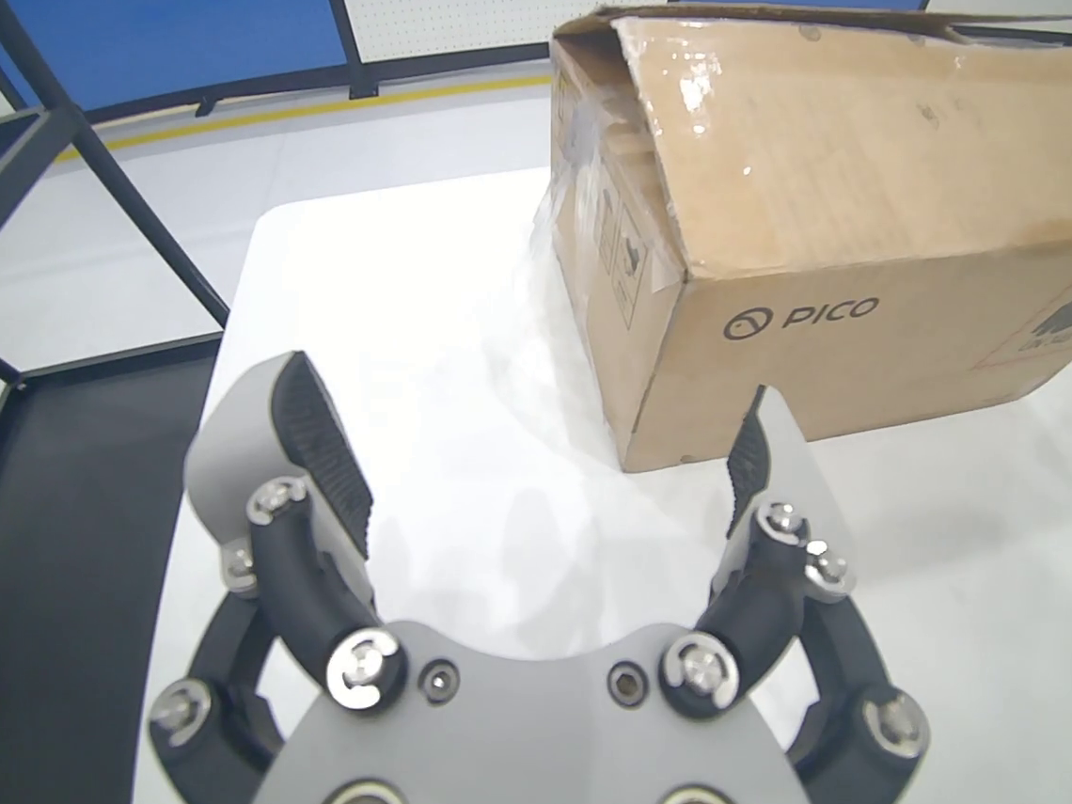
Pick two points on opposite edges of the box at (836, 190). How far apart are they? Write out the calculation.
Real size ≈ 22.1 cm
Edges: (836, 25), (836, 435)
Size in pixels = 435 - 25 = 410 px
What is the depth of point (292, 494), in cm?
8.0
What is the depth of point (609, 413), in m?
0.284
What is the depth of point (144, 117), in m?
1.879
